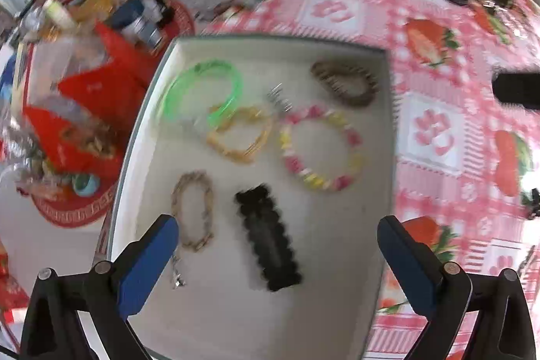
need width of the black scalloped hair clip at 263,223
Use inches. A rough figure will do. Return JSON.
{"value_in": 1}
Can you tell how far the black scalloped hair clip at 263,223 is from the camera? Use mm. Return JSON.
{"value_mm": 172}
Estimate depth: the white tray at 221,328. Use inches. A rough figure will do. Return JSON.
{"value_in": 6}
